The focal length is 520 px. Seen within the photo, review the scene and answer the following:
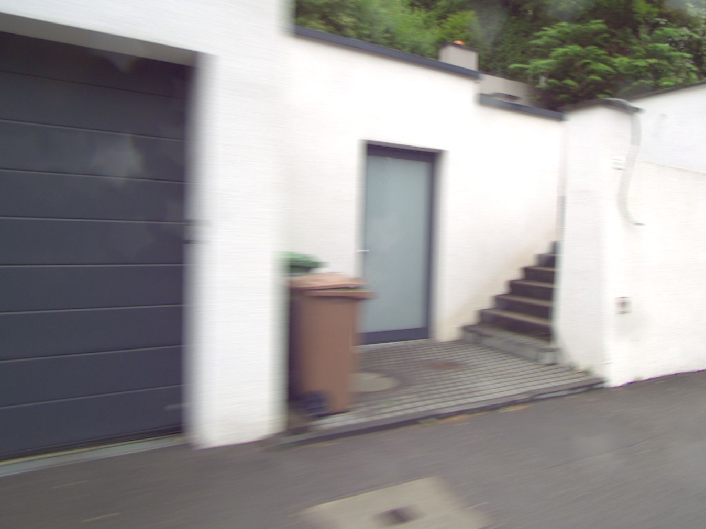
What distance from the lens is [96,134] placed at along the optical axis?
3.09 metres

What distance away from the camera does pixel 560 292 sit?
5122mm

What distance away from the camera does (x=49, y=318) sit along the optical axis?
3014 mm

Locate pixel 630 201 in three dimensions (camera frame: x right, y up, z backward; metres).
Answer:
(2.81, 0.61, -5.04)

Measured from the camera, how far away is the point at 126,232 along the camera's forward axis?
10.3 ft

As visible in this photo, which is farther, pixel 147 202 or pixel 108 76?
pixel 147 202

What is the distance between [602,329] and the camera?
478 cm

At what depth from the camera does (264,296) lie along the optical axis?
3.28m

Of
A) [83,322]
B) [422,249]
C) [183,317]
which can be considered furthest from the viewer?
[422,249]

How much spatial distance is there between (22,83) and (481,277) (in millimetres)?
5133

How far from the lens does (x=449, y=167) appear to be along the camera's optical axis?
20.2ft

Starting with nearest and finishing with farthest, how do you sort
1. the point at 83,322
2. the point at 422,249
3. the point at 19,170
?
the point at 19,170
the point at 83,322
the point at 422,249

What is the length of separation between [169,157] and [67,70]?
0.69 meters

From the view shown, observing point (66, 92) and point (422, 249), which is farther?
point (422, 249)

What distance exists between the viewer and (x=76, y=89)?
298 cm

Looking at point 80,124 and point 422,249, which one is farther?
point 422,249

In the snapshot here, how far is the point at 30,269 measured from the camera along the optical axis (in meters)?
2.95

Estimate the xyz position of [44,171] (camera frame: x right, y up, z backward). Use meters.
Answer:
(-1.71, 0.50, -2.95)

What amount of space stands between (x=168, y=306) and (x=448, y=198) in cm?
385

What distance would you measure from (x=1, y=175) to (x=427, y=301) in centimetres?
451

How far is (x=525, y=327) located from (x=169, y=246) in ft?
13.1

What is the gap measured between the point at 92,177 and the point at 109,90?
0.50 metres

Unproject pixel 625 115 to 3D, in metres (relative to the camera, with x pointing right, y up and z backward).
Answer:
(2.70, 1.42, -4.94)
